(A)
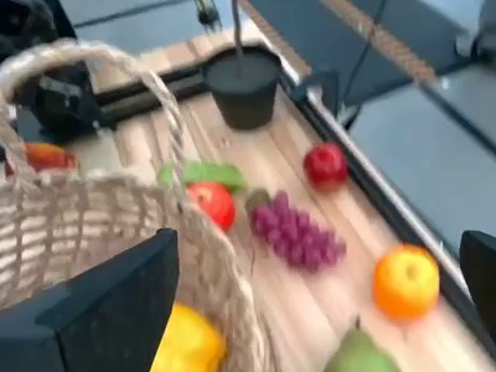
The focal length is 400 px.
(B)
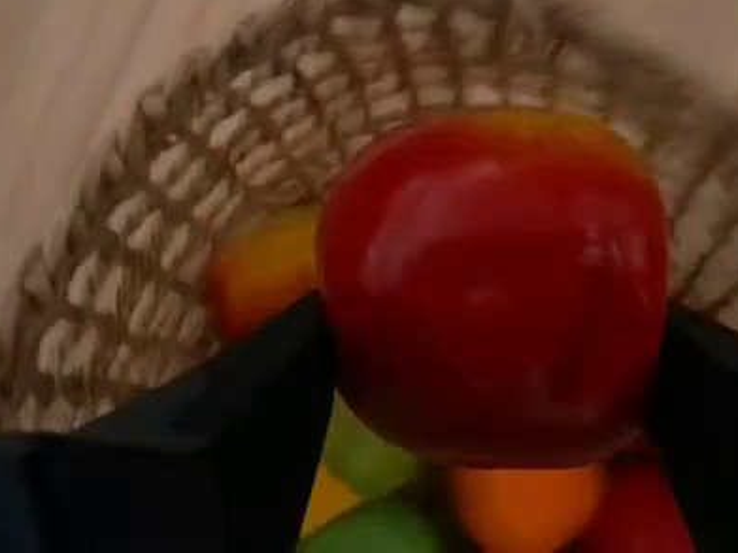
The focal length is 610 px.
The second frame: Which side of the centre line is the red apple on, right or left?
Right.

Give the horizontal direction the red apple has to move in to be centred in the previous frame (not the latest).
Left.

